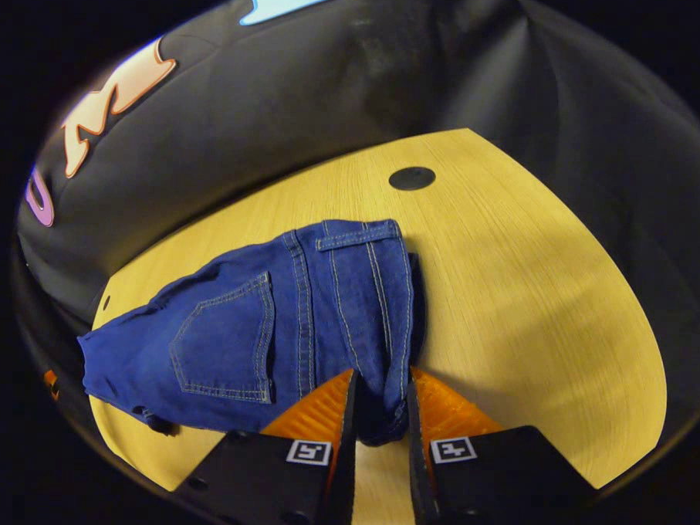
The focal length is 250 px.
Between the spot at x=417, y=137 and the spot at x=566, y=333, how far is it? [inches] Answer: approx 12.9 inches
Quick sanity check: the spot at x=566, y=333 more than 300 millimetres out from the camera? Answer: nope
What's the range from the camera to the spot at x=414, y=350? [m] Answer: 0.144 metres.
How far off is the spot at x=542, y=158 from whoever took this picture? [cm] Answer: Somewhere near 28.5 centimetres.
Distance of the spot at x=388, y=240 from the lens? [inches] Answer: Its depth is about 6.7 inches.
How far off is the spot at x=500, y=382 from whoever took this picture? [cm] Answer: 11.3 centimetres from the camera.
